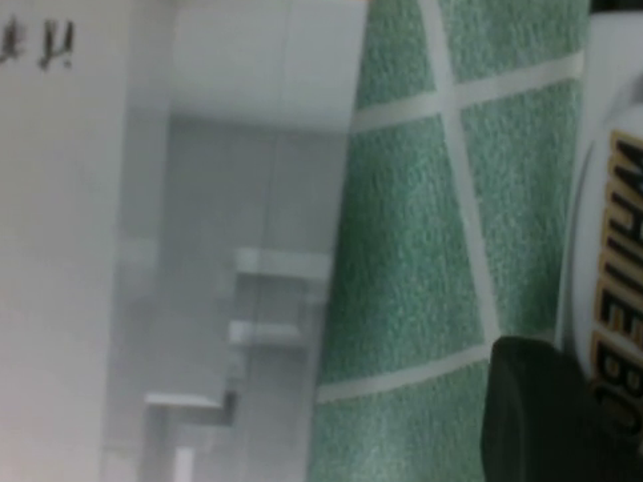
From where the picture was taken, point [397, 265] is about 14.4 cm away.
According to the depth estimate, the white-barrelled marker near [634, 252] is 10.1 cm from the camera.
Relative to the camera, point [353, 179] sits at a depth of 14.0 cm.
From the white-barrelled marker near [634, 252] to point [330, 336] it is 6.0 cm.
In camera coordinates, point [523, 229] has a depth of 14.3 cm.
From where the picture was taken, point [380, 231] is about 14.2 cm away.
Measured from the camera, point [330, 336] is 14.5 cm away.
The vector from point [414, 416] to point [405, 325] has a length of 1.8 cm.
